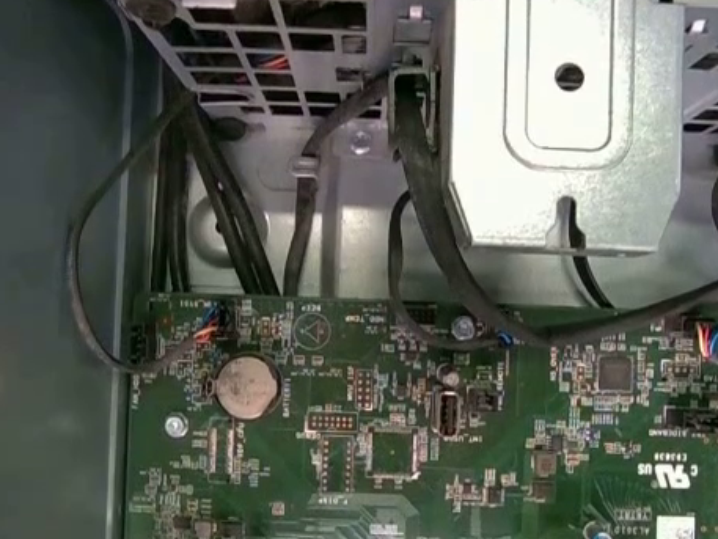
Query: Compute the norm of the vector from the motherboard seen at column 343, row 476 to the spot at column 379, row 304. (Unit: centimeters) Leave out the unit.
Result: 5.9
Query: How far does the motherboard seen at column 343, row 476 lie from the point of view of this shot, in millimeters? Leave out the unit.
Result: 206
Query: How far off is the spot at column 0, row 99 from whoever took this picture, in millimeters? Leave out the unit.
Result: 138
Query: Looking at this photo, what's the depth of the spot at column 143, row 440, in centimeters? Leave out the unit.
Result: 20.7
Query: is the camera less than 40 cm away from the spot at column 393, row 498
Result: yep
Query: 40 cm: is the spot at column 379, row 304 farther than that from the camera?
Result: nope
